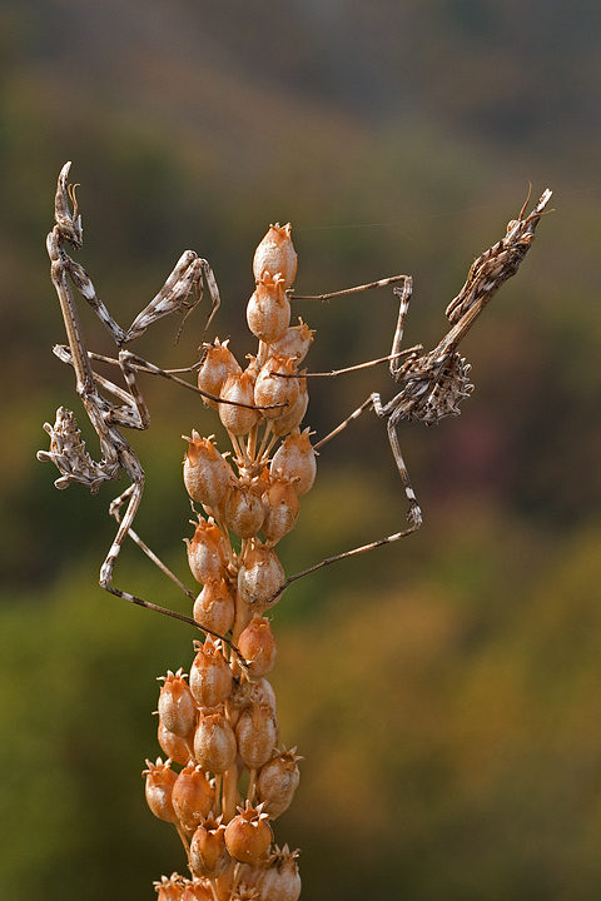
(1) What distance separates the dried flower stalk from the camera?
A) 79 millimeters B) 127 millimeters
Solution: B
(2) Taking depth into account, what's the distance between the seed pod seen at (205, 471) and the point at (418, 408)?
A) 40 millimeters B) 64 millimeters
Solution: A
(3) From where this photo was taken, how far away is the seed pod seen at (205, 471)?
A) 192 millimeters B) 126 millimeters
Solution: B
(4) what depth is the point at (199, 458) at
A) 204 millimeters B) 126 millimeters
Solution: B
